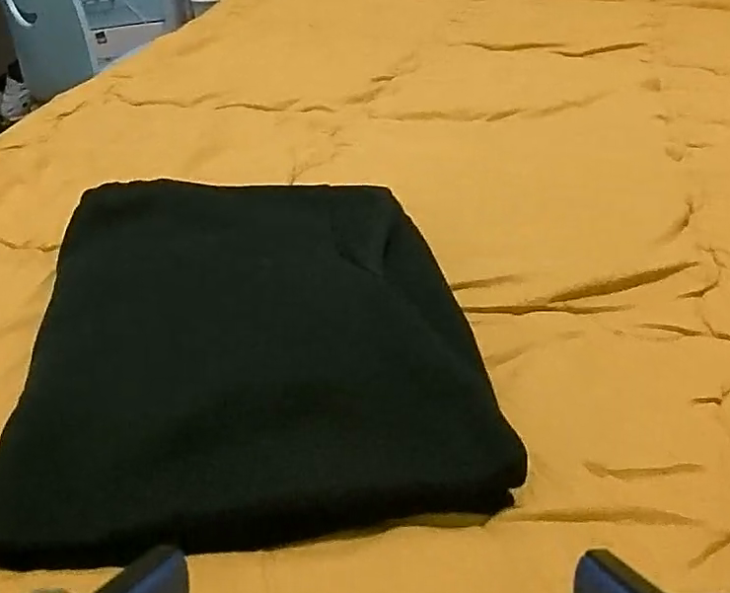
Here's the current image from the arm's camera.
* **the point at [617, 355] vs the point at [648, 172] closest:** The point at [617, 355]
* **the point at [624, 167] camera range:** 664 mm
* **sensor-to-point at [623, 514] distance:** 343 mm
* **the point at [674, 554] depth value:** 314 mm
